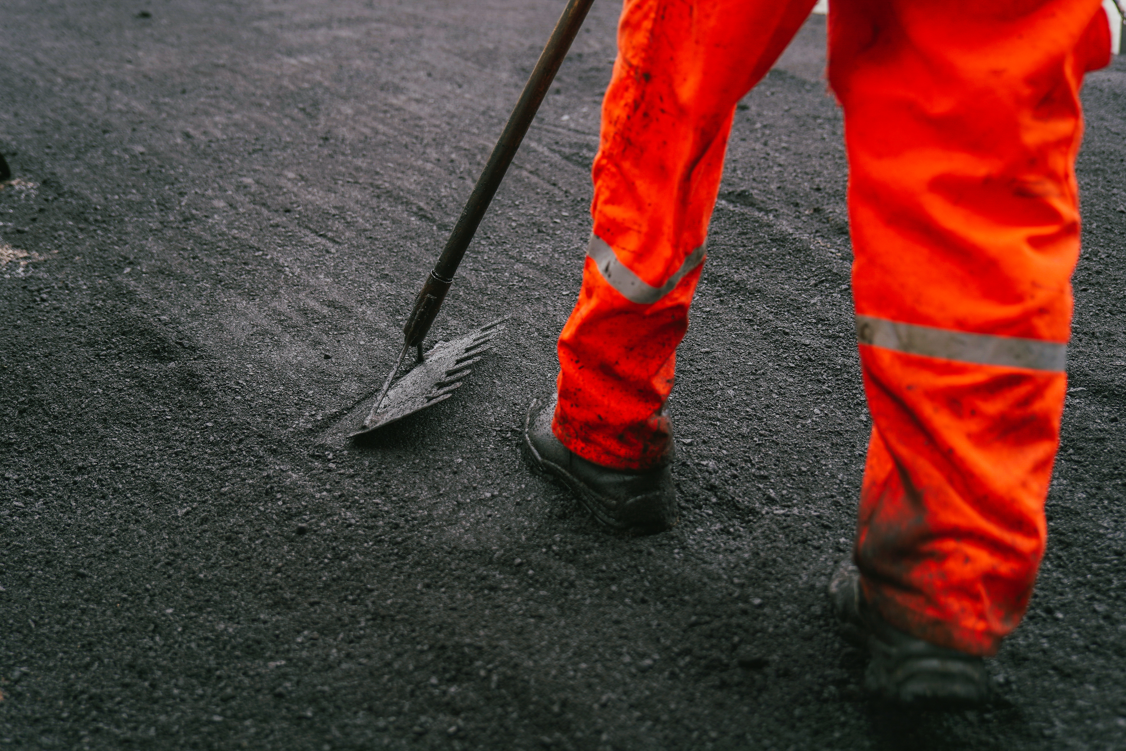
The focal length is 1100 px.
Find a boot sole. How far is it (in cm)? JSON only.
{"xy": [579, 484], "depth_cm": 146.3}
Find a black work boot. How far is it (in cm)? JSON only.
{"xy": [905, 655], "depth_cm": 112.8}
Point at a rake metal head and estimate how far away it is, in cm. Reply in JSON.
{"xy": [432, 377], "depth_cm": 165.6}
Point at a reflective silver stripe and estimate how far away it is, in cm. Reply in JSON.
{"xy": [962, 345], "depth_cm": 106.6}
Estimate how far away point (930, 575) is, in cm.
109.6
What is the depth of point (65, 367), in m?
1.771
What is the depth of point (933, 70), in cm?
105.6
